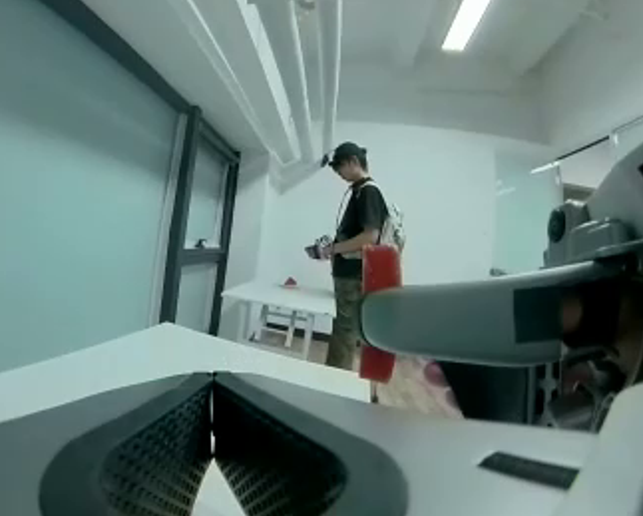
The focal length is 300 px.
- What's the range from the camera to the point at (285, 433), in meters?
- ~0.079 m
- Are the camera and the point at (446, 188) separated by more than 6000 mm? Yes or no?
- no
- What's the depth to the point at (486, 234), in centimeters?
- ~348.8 cm
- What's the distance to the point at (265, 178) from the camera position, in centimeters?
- ~243.5 cm
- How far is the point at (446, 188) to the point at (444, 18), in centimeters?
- ~174.6 cm
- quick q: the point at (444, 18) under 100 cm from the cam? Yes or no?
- no
